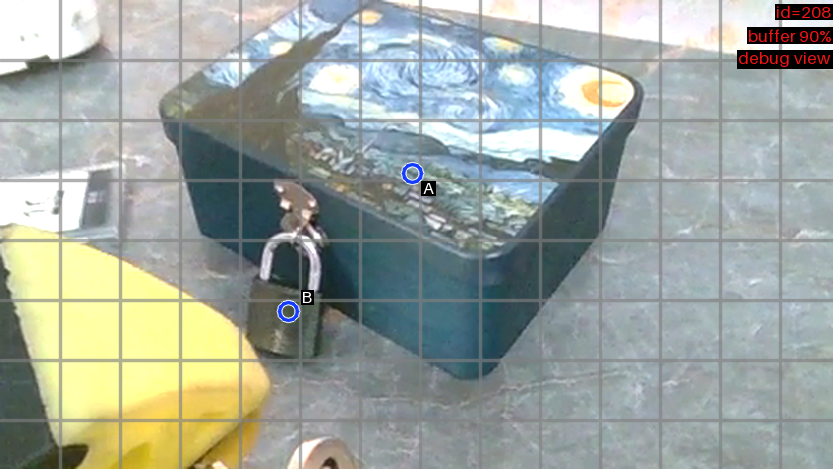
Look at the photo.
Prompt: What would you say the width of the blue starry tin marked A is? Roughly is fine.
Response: Approximately 19 centimetres.

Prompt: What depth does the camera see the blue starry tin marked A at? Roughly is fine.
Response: Approximately 28 centimetres.

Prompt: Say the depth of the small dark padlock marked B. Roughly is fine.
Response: Approximately 31 centimetres.

